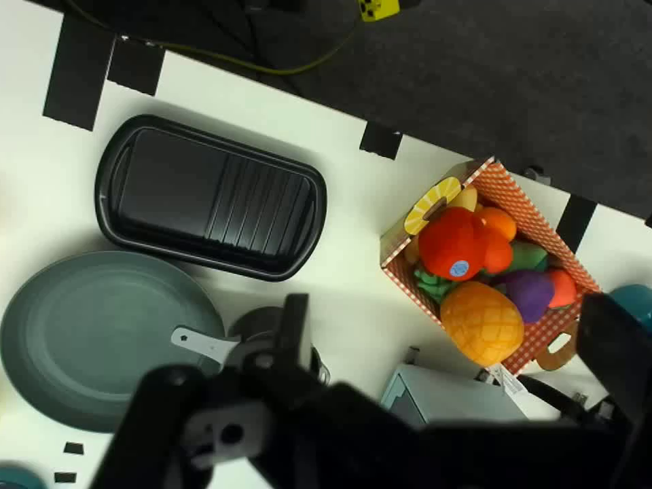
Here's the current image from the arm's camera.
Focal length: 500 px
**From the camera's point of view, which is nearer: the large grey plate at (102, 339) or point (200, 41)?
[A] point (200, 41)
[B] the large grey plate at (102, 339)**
B

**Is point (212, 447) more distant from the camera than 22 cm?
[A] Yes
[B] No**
B

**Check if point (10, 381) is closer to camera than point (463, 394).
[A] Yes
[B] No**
A

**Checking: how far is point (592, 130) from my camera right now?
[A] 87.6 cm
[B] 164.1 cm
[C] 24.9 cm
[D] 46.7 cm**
B

